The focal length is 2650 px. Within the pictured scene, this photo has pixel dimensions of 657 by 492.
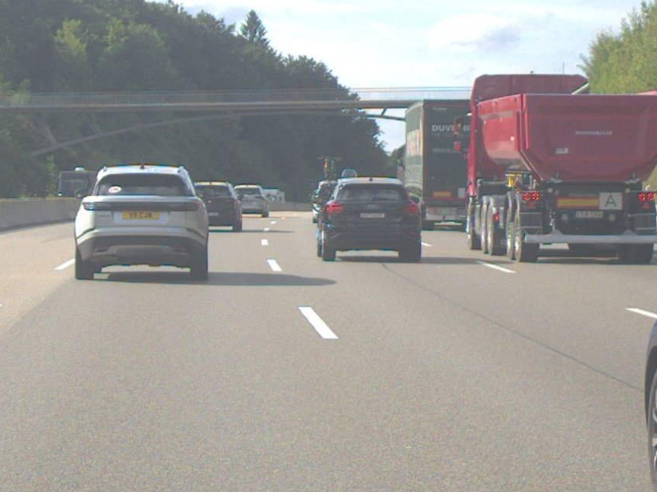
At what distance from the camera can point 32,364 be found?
67.3 feet

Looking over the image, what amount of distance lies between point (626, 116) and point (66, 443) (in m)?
31.8

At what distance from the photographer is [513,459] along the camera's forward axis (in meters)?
14.2

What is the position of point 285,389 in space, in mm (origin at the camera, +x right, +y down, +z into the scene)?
(-303, 1004, 18686)

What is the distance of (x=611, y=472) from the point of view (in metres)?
13.8

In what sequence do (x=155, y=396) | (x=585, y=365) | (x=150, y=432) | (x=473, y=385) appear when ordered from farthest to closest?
(x=585, y=365) → (x=473, y=385) → (x=155, y=396) → (x=150, y=432)

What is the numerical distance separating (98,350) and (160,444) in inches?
304

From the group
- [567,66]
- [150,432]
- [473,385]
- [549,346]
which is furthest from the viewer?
[567,66]

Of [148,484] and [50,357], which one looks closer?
[148,484]

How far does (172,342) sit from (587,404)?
6730mm

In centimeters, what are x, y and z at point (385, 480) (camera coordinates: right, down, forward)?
(28, 116, 1318)

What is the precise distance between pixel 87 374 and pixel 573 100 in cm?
2706

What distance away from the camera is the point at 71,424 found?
15965 millimetres

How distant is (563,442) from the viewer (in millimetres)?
15211

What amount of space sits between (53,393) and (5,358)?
10.8 ft

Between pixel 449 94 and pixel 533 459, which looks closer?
pixel 533 459

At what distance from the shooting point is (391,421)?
16.4 meters

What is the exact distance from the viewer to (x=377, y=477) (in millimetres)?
13187

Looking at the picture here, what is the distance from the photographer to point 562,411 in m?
17.0

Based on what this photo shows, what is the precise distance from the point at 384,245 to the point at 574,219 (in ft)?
11.0

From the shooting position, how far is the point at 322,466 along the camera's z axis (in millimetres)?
13830

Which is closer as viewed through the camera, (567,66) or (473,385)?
(473,385)

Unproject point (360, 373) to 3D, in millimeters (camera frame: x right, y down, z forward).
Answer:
(239, 960, 20052)
